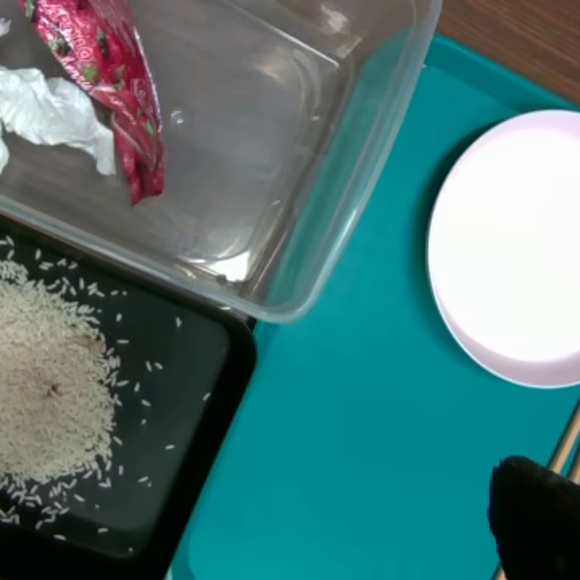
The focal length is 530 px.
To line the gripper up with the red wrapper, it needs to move 3.4 inches to the left.
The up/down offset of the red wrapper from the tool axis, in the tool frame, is 3.0 inches up.
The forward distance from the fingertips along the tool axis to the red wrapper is 9.6 inches.
